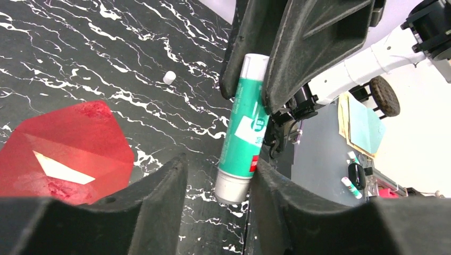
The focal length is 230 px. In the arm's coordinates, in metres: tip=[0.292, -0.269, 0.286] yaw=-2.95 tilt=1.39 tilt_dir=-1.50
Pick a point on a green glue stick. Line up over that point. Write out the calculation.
Green glue stick: at (248, 122)
Going straight down, the gripper lands at: (120, 208)
Offset right in the image ≈ -0.013 m, after correcting for the viewing angle (in raw pixels, the point is right of the landing spot)
Offset up in the image ≈ 0.000 m
Image right, in the arm's axes = (cos(yaw), sin(yaw)) = (cos(-2.95), sin(-2.95)) = (-0.982, -0.190)
Image up, in the arm's axes = (-sin(yaw), cos(yaw)) = (0.190, -0.982)
Move = offset right · image right + offset up · image up = -0.013 · (-0.982, -0.190) + 0.000 · (0.190, -0.982) = (0.013, 0.002) m
Target = tip + move = (0.292, -0.269) + (0.013, 0.002) = (0.305, -0.267) m
Length of the move = √(0.013² + 0.002²) = 0.013 m
Already lined up (within 0.02 m)? 0.013 < 0.02, so yes
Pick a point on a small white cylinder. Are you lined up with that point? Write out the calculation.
Small white cylinder: at (169, 76)
Going straight down, the gripper lands at: (120, 208)
Offset right in the image ≈ 0.040 m
Offset up in the image ≈ 0.260 m
Image right, in the arm's axes = (cos(yaw), sin(yaw)) = (cos(-2.95), sin(-2.95)) = (-0.982, -0.190)
Image up, in the arm's axes = (-sin(yaw), cos(yaw)) = (0.190, -0.982)
Move = offset right · image right + offset up · image up = 0.040 · (-0.982, -0.190) + 0.260 · (0.190, -0.982) = (0.010, -0.263) m
Target = tip + move = (0.292, -0.269) + (0.010, -0.263) = (0.302, -0.532) m
Length of the move = √(0.010² + (-0.263)²) = 0.263 m
Lined up (within 0.02 m)? 0.263 ≥ 0.02, so no
